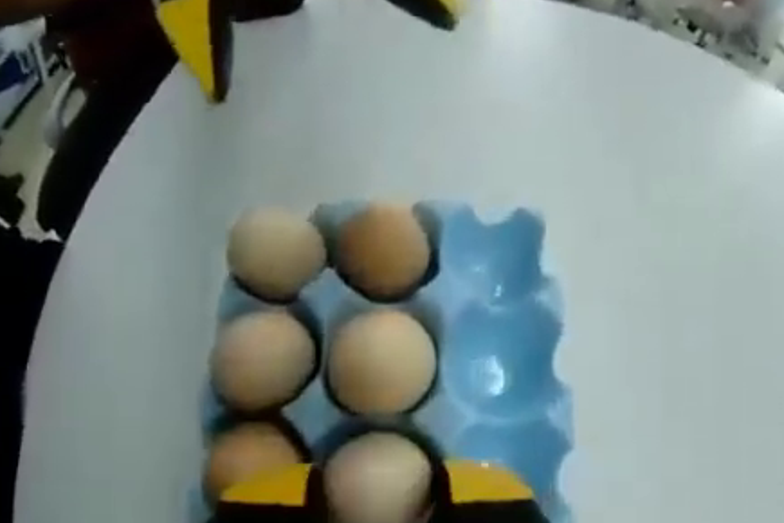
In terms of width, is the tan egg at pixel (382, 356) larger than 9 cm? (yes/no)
no
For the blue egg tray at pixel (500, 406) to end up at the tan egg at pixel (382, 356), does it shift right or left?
left
